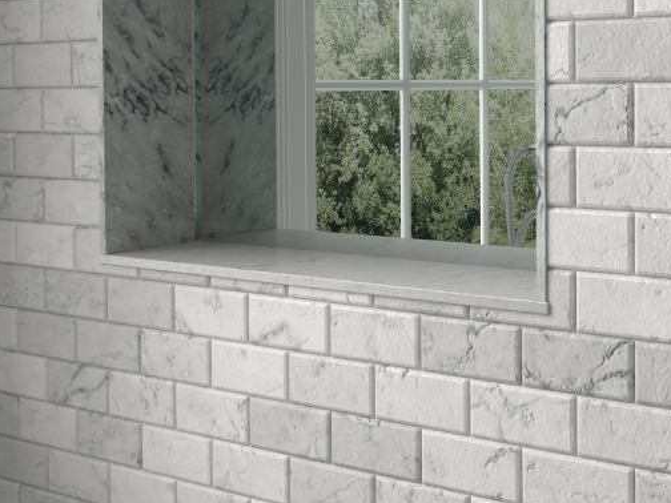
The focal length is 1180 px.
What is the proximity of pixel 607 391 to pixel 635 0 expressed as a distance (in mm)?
412

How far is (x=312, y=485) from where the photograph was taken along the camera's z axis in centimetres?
152

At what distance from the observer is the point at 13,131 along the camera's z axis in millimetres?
1808

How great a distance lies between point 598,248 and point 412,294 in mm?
245

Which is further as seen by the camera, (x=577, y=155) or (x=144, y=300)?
(x=144, y=300)

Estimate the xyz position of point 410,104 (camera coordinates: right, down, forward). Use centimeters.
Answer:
(10, -20, 158)

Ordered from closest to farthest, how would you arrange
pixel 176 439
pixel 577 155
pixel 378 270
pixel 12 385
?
1. pixel 577 155
2. pixel 378 270
3. pixel 176 439
4. pixel 12 385

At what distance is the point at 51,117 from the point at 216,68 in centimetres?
25

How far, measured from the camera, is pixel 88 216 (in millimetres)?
1721

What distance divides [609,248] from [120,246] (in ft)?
2.53

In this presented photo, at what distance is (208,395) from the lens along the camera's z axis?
63.5 inches

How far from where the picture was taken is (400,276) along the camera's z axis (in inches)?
58.1

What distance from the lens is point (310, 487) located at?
1521 mm

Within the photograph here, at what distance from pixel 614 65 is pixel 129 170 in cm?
79

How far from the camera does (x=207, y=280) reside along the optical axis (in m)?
1.59

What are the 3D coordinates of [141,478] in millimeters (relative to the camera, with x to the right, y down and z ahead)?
(-268, 313, 1709)

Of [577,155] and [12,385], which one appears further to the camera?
[12,385]

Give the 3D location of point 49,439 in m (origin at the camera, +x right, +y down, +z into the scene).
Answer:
(-0.42, 0.28, 1.82)

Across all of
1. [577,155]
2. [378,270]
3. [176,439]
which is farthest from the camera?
[176,439]

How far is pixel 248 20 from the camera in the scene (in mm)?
1738

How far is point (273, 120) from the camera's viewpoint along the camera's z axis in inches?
68.1

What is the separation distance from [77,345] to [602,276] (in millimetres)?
843
